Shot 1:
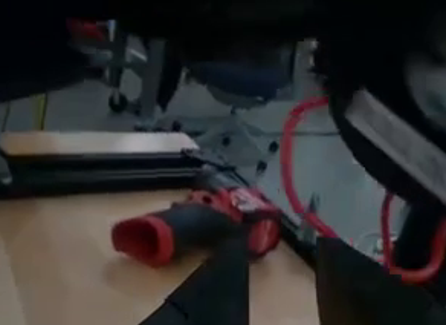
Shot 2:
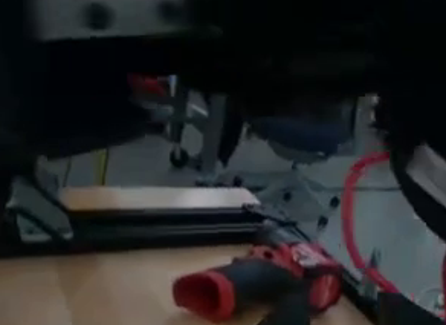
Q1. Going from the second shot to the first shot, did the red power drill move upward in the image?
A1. yes

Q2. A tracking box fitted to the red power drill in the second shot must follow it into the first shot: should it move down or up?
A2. up

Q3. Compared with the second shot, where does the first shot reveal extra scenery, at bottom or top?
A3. bottom

